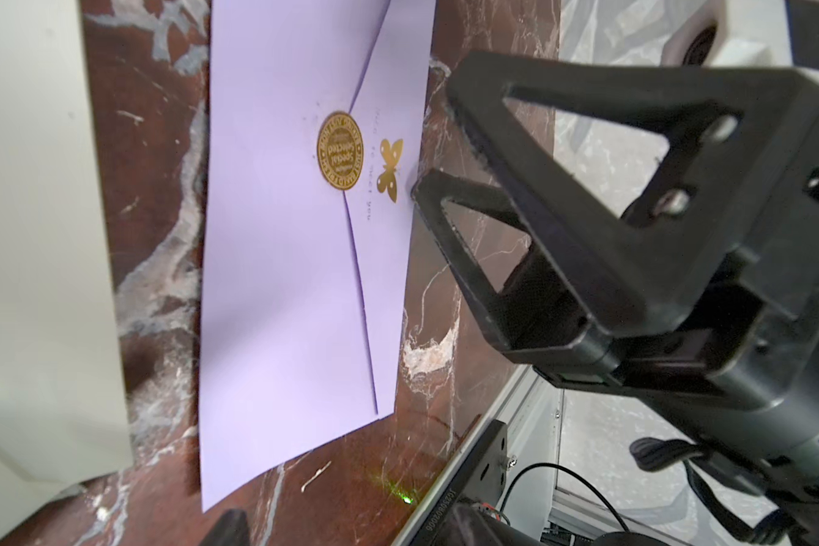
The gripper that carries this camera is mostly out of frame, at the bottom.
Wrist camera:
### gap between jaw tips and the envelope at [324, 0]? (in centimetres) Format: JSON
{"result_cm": 15.0}

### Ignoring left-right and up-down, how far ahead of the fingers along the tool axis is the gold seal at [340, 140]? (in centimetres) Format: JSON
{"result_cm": 10.0}

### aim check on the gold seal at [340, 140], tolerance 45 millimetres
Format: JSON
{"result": false}

